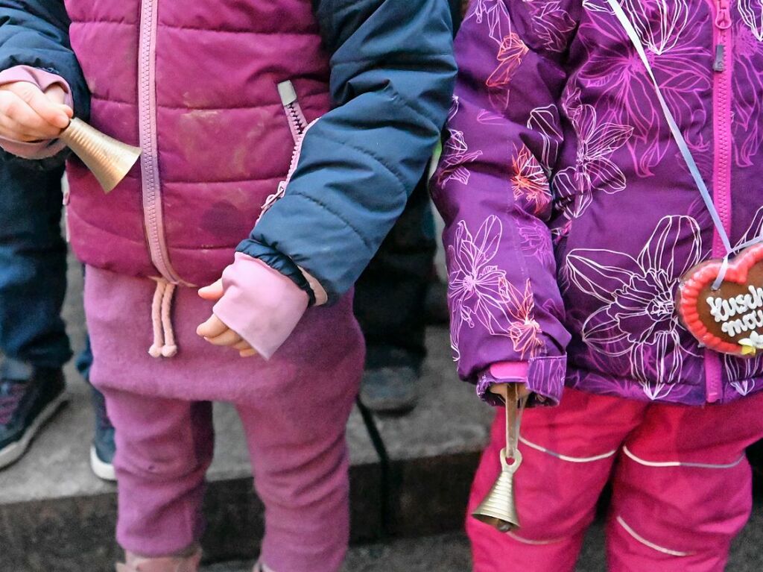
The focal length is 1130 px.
What distance separates the purple fleece pant @ (265, 409) from the camera? The camera sees the purple fleece pant @ (265, 409) at a depth of 106.7 cm.
how wide is the pink sleeve cuff @ (259, 304), more than 10 cm? no
width check, the pink drawstring cord @ (162, 320) vs 4 cm: is it wider no
